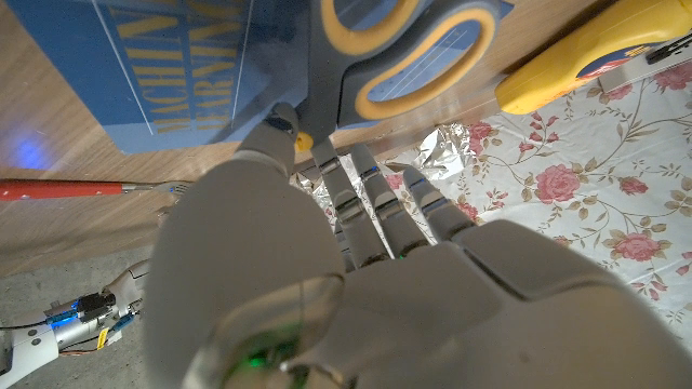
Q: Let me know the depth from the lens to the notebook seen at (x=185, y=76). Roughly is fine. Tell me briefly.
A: The camera is 5 in from the notebook seen at (x=185, y=76).
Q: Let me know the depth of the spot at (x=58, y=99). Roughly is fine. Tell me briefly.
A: The camera is 5 in from the spot at (x=58, y=99).
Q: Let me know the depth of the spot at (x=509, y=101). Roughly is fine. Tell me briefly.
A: The camera is 13 in from the spot at (x=509, y=101).
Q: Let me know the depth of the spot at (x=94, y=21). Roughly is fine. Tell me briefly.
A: The camera is 3 in from the spot at (x=94, y=21).
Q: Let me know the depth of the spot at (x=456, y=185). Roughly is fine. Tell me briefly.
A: The camera is 26 in from the spot at (x=456, y=185).
